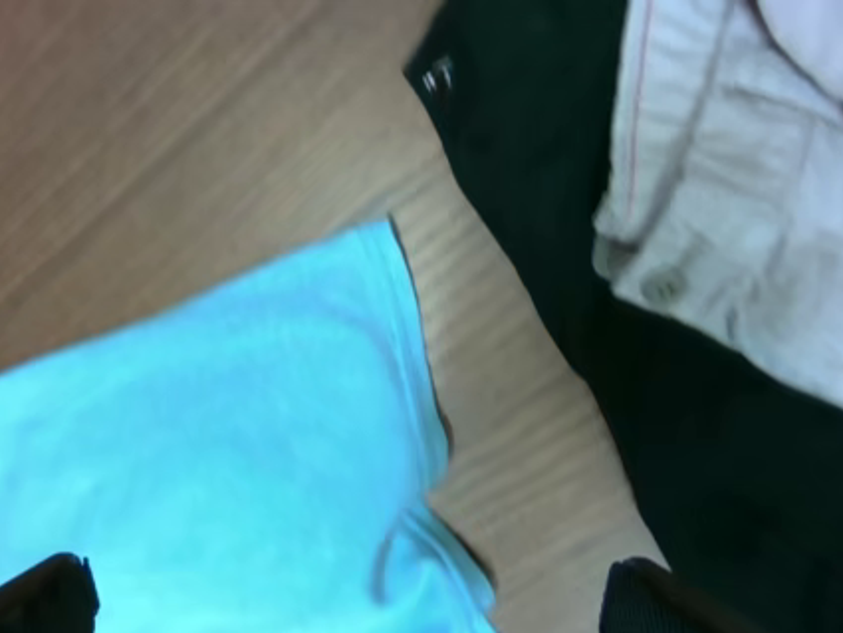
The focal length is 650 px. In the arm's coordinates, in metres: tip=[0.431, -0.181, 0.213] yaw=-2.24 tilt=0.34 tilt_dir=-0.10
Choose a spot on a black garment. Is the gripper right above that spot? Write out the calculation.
Black garment: at (814, 508)
Where the gripper would land: (435, 363)
Error right in the picture: about 0.162 m
Error up in the picture: about -0.054 m
Picture right, in the arm's axes = (cos(yaw), sin(yaw)) = (cos(-2.24), sin(-2.24)) = (-0.620, -0.784)
Picture up, in the arm's axes = (-sin(yaw), cos(yaw)) = (0.784, -0.620)
Move = error right * picture right + error up * picture up = 0.162 * (-0.620, -0.784) + (-0.054) * (0.784, -0.620) = (-0.143, -0.094) m
New position = tip + move = (0.431, -0.181) + (-0.143, -0.094) = (0.288, -0.275) m
Distance to move = sqrt((-0.143)^2 + (-0.094)^2) = 0.171 m
Lined up (within 0.02 m)? 0.171 >= 0.02, so no
